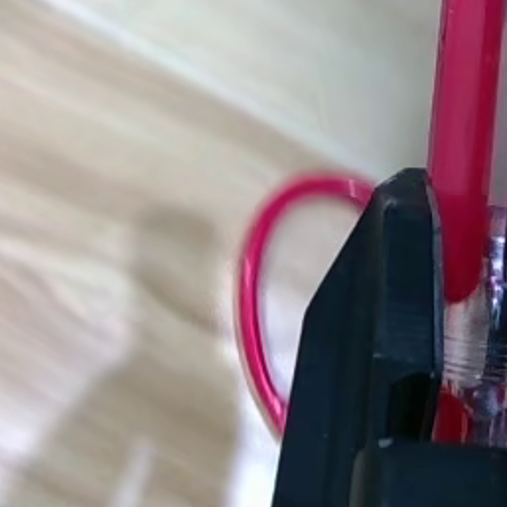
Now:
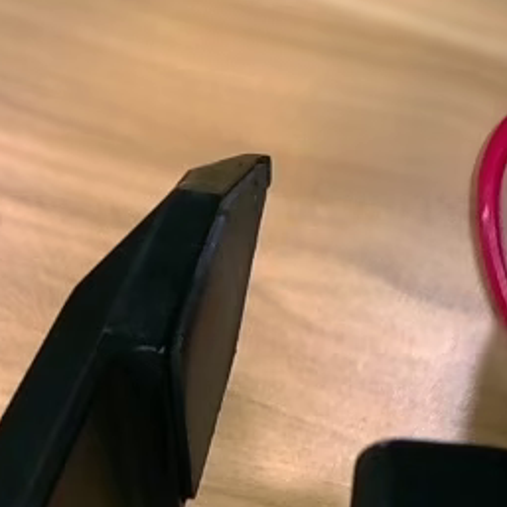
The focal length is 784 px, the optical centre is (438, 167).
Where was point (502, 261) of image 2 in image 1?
[254, 302]
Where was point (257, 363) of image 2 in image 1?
[21, 339]
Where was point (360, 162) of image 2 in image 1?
[155, 195]
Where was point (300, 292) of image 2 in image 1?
[76, 288]
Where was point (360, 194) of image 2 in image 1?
[148, 220]
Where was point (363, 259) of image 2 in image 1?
[138, 272]
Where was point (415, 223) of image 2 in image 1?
[188, 253]
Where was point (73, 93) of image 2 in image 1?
out of view
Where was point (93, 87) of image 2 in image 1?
out of view
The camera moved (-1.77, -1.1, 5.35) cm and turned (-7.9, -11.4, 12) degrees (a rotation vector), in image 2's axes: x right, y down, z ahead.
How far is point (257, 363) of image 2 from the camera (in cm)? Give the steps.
In image 1: (21, 339)
Lens distortion: small
Without the rotation = (21, 339) rotated by (7.9, 11.4, -12) degrees = (240, 279)
Disparity in y = 279 - 363 = -84 px
Pixels from centre = 279 - 167 = 112 px
Depth = (focal length * move down - pixels from centre * move ahead) / disparity = (784 * (-1.1) - 112 * 5.35) / (-84) = (-862.4 - 599.2) / (-84) = -1461.6 / (-84) = 17.4 cm
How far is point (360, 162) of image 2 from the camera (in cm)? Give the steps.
In image 1: (155, 195)
Lens distortion: small
Without the rotation = (155, 195) rotated by (7.9, 11.4, -12) degrees = (321, 128)
Disparity in x = 321 - 360 = -39 px
Pixels from centre = 321 - 438 = -117 px
Depth = (focal length * move right - pixels from centre * move ahead) / disparity = (784 * (-1.77) - (-117) * 5.35) / (-39) = (-1387.68 - (-625.95)) / (-39) = -761.73 / (-39) = 19.5 cm
